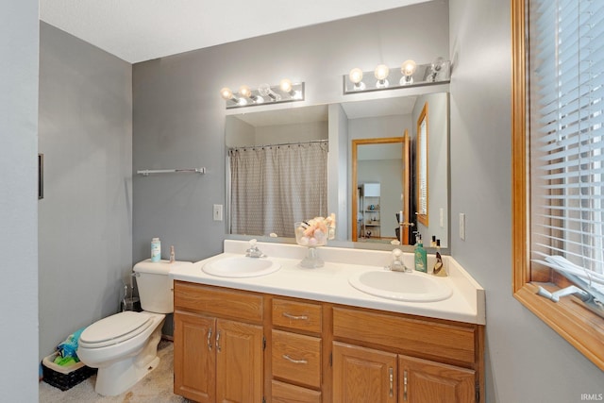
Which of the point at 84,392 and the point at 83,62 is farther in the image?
the point at 83,62

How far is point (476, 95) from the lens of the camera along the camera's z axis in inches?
42.1

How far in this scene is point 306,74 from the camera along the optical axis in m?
1.82

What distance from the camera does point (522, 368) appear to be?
71 cm

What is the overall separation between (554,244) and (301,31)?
188cm

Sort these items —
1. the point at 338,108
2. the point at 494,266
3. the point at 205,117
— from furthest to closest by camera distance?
the point at 205,117 → the point at 338,108 → the point at 494,266

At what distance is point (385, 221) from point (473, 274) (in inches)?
24.3

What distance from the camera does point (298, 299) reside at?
124cm

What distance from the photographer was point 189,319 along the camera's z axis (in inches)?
57.9

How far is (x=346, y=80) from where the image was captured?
1.71 meters

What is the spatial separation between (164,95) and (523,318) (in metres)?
2.65

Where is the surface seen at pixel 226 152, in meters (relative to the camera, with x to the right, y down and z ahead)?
(-0.59, -0.39, 2.00)

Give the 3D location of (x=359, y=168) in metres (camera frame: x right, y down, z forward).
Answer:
(0.38, -0.22, 1.71)

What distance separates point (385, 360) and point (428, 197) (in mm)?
941

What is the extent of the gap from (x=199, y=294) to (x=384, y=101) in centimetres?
162

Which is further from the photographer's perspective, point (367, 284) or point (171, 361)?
point (171, 361)

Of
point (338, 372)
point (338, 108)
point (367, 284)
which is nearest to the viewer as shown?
point (338, 372)

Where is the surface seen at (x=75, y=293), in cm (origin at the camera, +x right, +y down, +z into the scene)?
(-172, 70, 192)

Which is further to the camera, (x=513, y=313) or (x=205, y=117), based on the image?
(x=205, y=117)

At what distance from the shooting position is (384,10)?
1.62 metres

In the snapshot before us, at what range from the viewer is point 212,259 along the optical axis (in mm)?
1792

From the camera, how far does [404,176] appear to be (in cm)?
163

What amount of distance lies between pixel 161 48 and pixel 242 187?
1.31 metres
